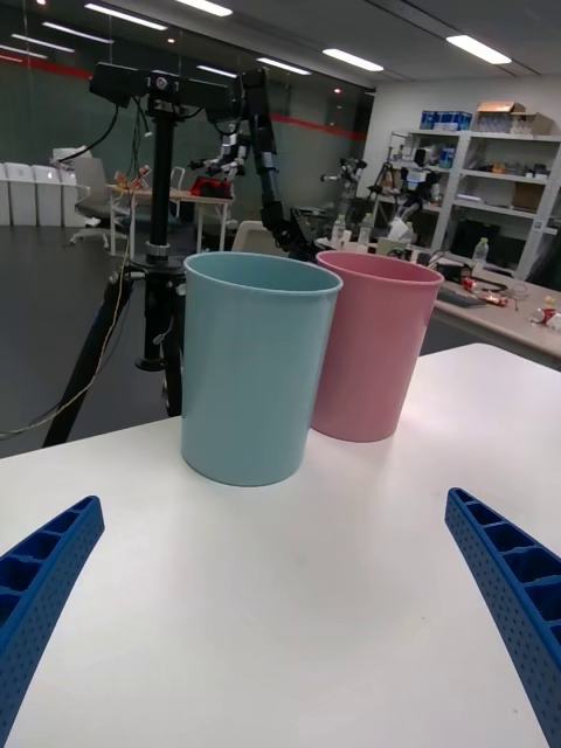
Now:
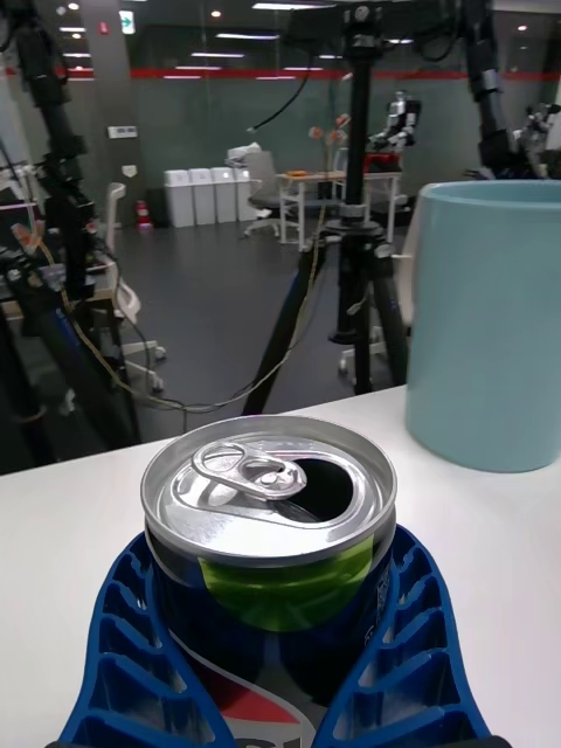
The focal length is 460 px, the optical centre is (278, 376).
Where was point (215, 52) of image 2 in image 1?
[40, 39]
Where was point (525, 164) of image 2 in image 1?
[298, 230]
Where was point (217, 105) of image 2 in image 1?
[42, 99]
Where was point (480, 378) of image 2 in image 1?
[228, 413]
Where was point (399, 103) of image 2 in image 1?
[231, 135]
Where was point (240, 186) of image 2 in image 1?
[66, 189]
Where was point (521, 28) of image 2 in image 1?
[337, 91]
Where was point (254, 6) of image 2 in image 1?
[86, 5]
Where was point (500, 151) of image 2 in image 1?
[277, 218]
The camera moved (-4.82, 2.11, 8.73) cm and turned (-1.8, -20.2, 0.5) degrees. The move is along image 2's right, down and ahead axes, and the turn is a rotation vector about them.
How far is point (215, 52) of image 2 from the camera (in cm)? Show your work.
In image 1: (40, 39)
Lens distortion: small
With the camera's turn undone = (40, 39) rotated by (1.8, 20.2, -0.5) degrees = (215, 56)
Disparity in y = 56 - 52 = 4 px, too small to triangulate
Depth ~ 595.3 cm
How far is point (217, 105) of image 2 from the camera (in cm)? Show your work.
In image 1: (42, 99)
Lens distortion: small
With the camera's turn undone = (42, 99) rotated by (1.8, 20.2, -0.5) degrees = (217, 111)
Disparity in y = 111 - 105 = 6 px, too small to triangulate
Depth ~ 616.0 cm
